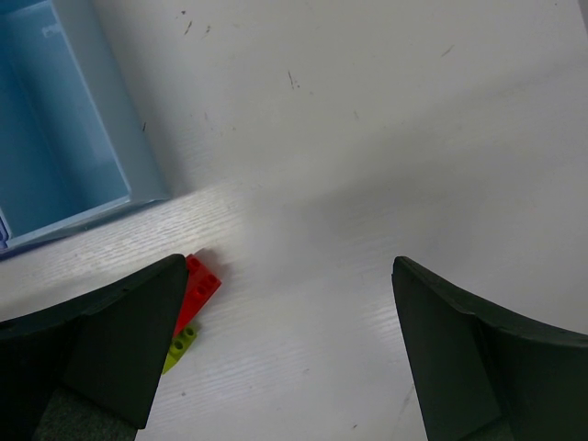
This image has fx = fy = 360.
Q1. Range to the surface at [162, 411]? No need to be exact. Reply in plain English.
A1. Somewhere near 28 cm.

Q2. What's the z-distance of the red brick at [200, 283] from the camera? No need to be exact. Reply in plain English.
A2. Around 24 cm.

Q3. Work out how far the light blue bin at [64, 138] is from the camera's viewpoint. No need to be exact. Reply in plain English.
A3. Roughly 26 cm from the viewpoint.

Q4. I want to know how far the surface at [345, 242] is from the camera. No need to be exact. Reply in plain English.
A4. 28 cm from the camera.

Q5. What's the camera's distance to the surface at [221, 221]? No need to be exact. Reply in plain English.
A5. 28 cm or so.

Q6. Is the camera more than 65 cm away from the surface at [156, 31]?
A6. no

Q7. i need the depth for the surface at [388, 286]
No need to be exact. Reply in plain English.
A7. Its depth is about 29 cm.

